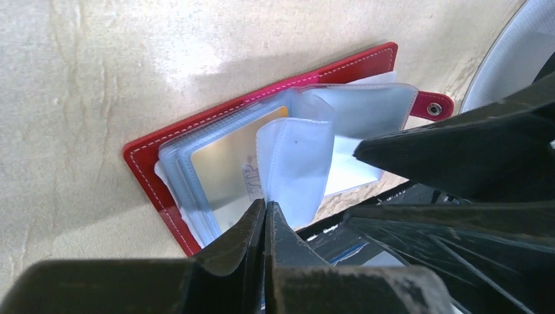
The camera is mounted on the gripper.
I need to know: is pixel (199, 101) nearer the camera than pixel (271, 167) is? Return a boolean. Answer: True
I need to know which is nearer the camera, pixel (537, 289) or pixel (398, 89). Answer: pixel (537, 289)
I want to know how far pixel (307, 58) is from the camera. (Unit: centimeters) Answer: 14.6
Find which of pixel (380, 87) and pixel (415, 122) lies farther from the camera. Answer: pixel (415, 122)
